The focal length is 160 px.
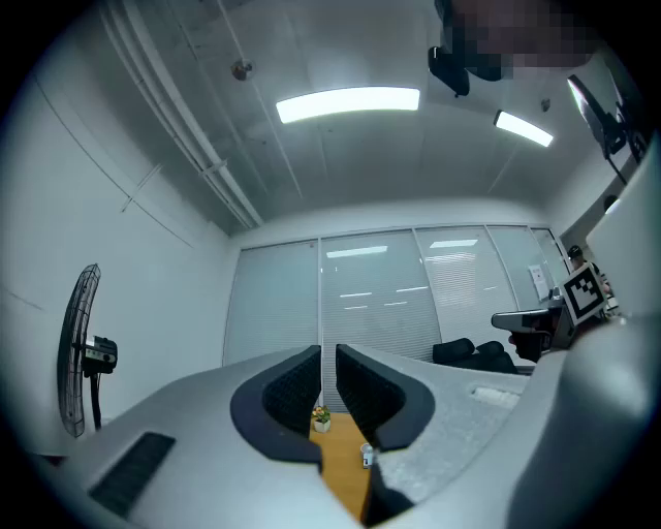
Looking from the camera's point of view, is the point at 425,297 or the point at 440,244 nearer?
the point at 425,297

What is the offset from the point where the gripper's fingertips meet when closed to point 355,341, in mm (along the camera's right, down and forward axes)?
(217, 629, 1206)

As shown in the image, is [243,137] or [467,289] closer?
[467,289]

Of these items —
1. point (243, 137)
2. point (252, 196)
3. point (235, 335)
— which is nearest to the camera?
point (235, 335)

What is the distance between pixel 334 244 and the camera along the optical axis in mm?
1789

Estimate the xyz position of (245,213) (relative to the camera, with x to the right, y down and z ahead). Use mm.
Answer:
(-1159, -715, 1905)

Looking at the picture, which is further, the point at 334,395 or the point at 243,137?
the point at 243,137

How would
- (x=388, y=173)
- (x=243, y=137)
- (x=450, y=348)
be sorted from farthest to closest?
(x=388, y=173)
(x=243, y=137)
(x=450, y=348)

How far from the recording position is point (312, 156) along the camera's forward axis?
6.673 feet

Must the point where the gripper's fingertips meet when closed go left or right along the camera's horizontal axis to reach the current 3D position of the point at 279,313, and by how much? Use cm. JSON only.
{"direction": "left", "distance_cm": 53.8}

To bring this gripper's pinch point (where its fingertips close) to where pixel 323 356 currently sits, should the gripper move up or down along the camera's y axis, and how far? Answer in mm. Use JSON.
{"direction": "down", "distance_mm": 772}

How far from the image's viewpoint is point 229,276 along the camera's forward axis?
1809 millimetres

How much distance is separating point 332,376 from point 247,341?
94.1 cm

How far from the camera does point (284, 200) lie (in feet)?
7.367

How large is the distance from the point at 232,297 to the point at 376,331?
166.1cm

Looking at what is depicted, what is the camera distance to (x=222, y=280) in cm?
180.2

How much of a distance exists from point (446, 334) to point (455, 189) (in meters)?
2.123

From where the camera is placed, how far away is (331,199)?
2.093 m

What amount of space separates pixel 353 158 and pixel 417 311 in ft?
7.490

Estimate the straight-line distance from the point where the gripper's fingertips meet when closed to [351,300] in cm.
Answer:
141.7

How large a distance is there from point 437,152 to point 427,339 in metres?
2.711

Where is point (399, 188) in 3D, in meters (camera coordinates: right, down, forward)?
(0.986, -1.118, 2.011)

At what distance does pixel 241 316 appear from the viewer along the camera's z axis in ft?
5.168

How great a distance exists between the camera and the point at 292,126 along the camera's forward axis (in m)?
1.617

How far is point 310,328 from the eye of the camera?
1422 mm

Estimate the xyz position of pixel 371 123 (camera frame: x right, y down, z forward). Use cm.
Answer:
(55.1, -194.1, 164.7)

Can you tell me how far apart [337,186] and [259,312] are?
79.37 inches
